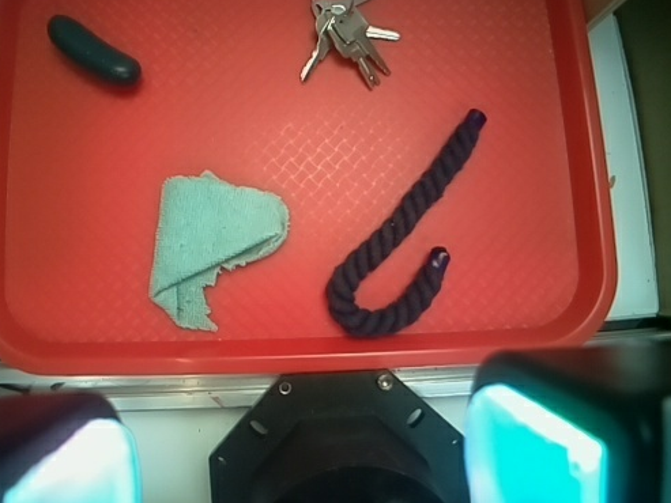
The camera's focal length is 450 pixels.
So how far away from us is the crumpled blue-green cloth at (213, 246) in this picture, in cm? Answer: 26.8 cm
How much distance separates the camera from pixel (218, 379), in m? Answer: 0.275 m
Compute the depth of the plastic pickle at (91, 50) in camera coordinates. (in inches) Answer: 10.3 in
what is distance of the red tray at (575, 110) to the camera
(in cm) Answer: 30.0 cm
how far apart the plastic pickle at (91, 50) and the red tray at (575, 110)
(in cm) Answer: 31.6 cm
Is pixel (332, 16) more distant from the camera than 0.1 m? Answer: yep
